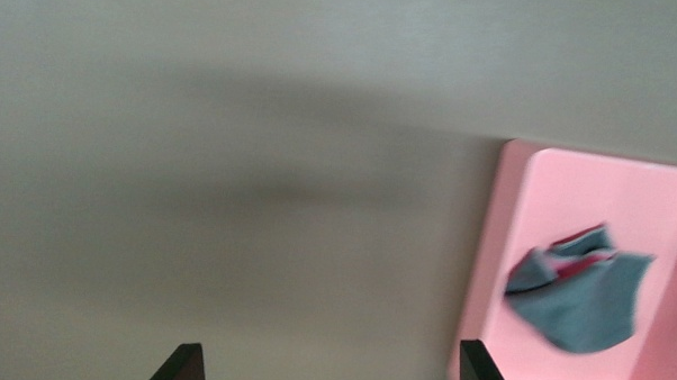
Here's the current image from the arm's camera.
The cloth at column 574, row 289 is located thirty-seven centimetres from the end effector's fingertips.
